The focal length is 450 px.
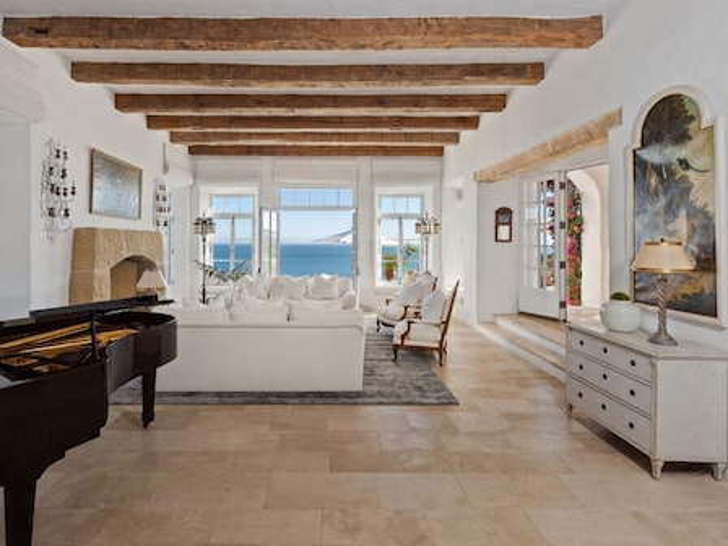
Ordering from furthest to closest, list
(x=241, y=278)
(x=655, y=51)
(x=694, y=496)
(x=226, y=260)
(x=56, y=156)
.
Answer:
(x=226, y=260)
(x=241, y=278)
(x=56, y=156)
(x=655, y=51)
(x=694, y=496)

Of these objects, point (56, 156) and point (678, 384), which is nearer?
point (678, 384)

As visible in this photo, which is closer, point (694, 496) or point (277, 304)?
point (694, 496)

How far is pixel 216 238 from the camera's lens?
31.8ft

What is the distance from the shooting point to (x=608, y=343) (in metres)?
3.44

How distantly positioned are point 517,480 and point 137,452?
2.55 meters

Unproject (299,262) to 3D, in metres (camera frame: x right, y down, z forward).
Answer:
(-5.82, -0.92, 39.15)

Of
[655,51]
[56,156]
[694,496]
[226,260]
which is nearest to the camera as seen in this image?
[694,496]

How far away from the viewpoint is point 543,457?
3263mm

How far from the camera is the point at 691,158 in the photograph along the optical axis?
334cm

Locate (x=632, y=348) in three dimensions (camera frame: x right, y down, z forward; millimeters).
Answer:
(1737, 497, 3175)

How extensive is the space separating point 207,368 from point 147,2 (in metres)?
3.29

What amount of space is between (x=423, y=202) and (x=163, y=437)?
26.6 ft

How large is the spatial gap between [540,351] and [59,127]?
6049 mm

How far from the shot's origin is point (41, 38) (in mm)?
3714

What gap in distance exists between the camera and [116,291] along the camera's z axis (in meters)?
6.01

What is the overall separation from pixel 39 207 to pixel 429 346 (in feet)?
14.9

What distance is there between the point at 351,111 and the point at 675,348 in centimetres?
473

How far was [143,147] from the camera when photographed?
6.72m

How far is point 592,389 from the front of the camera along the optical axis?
3.62 metres

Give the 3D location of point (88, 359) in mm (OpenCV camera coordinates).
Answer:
(-1437, 454, 2181)

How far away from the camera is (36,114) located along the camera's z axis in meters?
3.98
